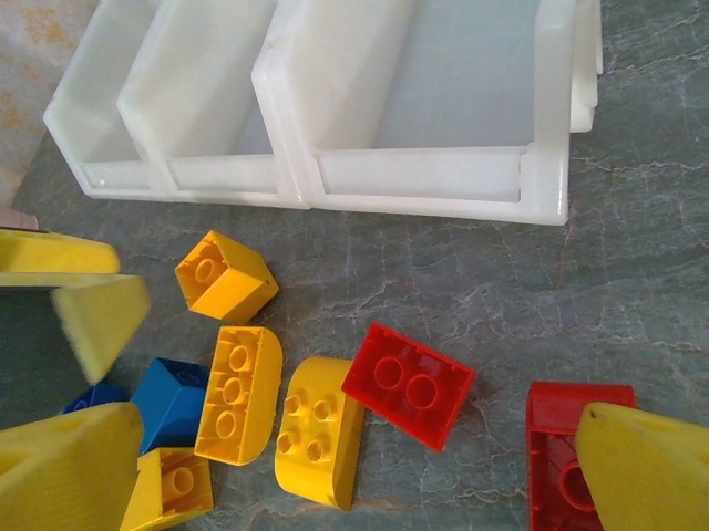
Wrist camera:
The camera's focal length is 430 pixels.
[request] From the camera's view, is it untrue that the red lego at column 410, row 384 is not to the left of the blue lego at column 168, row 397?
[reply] No
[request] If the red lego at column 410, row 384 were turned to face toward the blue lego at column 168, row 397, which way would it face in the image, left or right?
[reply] Left
